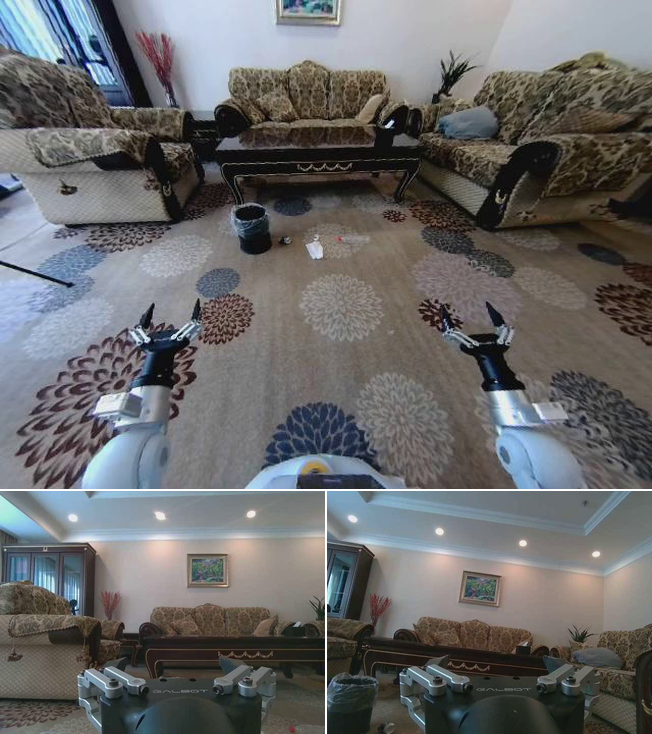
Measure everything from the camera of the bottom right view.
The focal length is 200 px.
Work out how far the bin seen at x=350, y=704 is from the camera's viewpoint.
1.011 m
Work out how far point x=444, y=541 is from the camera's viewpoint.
3.913 m
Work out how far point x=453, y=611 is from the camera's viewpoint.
3.843 m
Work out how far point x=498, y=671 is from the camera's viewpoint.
1.706 m
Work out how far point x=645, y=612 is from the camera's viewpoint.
3.067 m
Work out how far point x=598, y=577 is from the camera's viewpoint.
4.204 m
